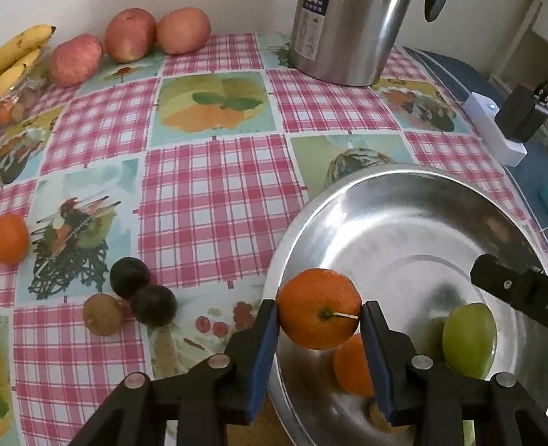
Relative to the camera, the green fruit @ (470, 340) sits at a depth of 0.12 meters.
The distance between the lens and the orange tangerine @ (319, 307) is 0.11 meters.
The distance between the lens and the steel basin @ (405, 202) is 0.20 meters.
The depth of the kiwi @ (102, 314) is 0.13 meters.
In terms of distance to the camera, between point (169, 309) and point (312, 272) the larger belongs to point (169, 309).
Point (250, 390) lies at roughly 0.07 meters from the camera.
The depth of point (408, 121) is 0.27 meters.
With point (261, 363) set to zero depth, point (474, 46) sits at 0.31 meters.
